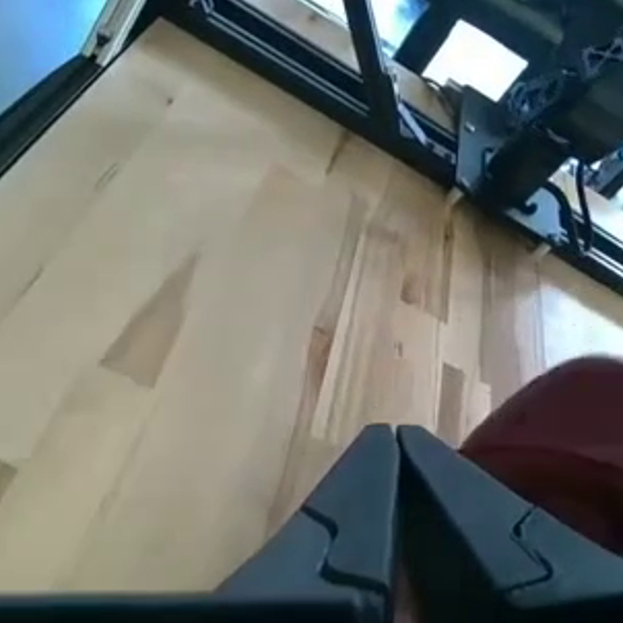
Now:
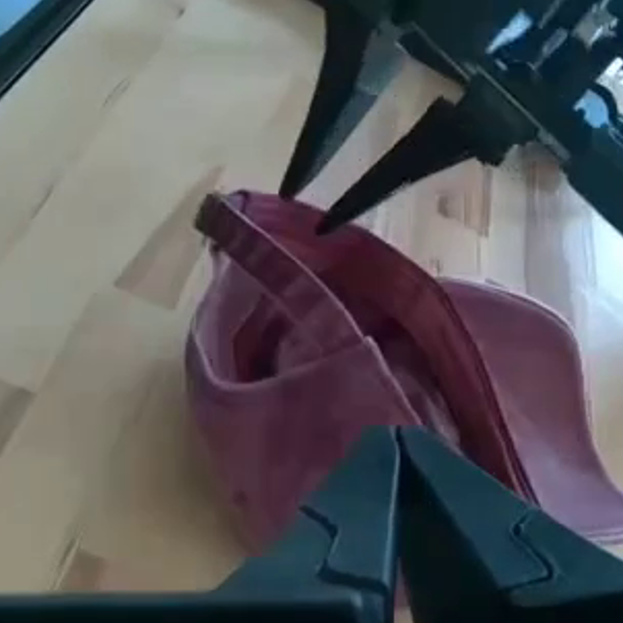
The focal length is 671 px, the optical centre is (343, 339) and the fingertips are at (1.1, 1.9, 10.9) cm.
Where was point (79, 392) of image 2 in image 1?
[63, 468]
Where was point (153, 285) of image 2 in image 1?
[135, 365]
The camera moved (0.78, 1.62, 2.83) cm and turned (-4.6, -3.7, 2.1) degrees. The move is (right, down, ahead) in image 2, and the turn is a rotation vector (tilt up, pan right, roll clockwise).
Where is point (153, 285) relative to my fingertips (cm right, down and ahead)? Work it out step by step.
Same point in image 1: (135, 365)
Lens distortion: small
Corrected for the turn = (135, 365) rotated by (4.6, 3.7, -2.1) degrees = (182, 318)
Shift in y = 318 - 285 = 33 px
Pixels from centre = 318 - 339 = -21 px
Depth = (focal length × move down - pixels from centre × move ahead) / shift = (671 × 1.62 - (-21) × 2.83) / 33 = (1087.02 - (-59.43)) / 33 = 1146.45 / 33 = 34.7 cm
Right of the camera = (x - centre x) × depth / focal length = (153 - 343) × 34.7 / 671 = -9.8 cm
Down from the camera = (y - centre y) × depth / focal length = (285 - 339) × 34.7 / 671 = -2.8 cm
From the fingertips = (right, down, depth) - fingertips = (-9.8, -2.8, 34.7) - (1.1, 1.9, 10.9) = (-10.9, -4.7, 23.8) cm
Between the fingers? no
